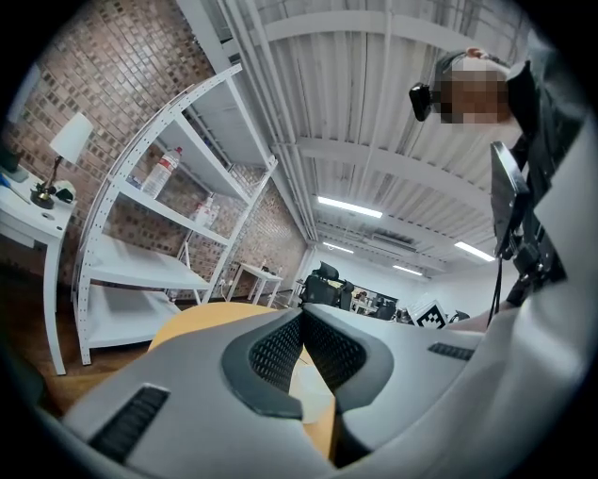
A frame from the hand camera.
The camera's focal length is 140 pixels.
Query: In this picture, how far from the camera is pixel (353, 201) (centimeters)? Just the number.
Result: 300.8
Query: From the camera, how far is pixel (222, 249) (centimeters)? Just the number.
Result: 184.3
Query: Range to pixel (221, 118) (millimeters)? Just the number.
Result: 830
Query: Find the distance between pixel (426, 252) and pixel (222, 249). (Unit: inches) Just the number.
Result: 197.4
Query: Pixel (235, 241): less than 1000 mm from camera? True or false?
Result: False.
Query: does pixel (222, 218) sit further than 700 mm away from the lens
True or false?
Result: True.
